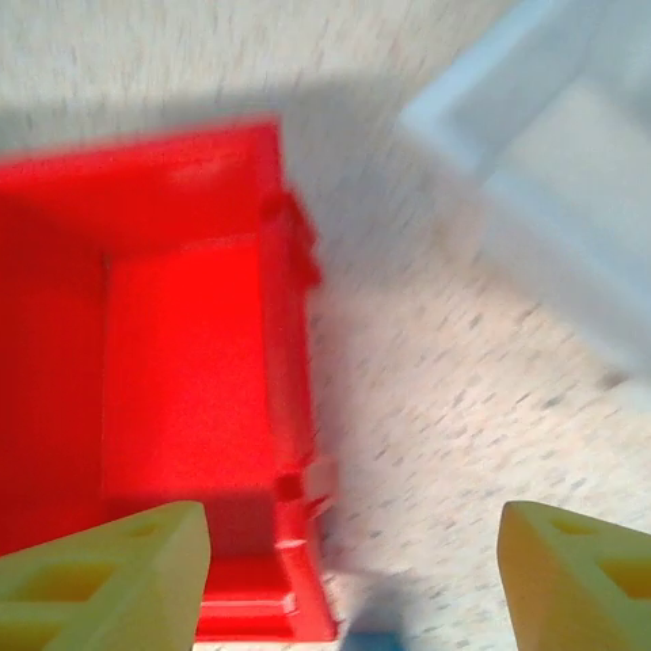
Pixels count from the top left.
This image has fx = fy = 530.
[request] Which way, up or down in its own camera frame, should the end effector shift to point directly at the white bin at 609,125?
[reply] up
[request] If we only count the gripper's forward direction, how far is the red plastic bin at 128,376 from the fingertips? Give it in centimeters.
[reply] 14.5 cm
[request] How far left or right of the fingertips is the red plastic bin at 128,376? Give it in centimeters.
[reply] 10.4 cm left
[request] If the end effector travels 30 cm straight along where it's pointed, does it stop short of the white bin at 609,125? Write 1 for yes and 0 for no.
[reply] 0
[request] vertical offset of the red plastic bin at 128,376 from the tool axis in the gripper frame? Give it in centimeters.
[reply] 5.7 cm down
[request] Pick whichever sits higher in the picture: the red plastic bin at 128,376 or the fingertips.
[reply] the red plastic bin at 128,376
